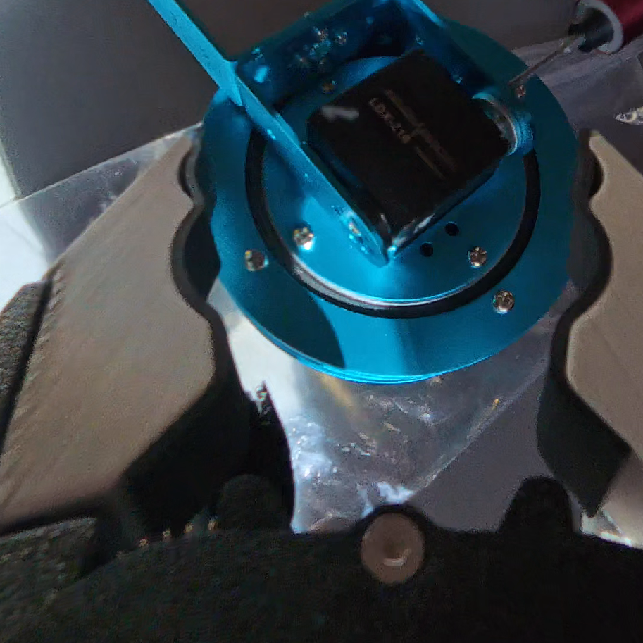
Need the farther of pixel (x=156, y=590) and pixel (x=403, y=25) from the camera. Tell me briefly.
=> It's pixel (x=403, y=25).
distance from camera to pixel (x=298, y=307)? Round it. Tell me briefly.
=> Close to 17 centimetres.
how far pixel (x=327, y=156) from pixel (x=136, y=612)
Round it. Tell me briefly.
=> About 12 centimetres apart.
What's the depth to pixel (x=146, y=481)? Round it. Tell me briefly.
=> Somewhere near 7 centimetres.
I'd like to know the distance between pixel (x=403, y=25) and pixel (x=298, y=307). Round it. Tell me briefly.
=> Around 9 centimetres, point to point.
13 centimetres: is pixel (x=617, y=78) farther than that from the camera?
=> yes
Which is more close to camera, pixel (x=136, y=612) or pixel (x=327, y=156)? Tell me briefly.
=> It looks like pixel (x=136, y=612) is nearer.
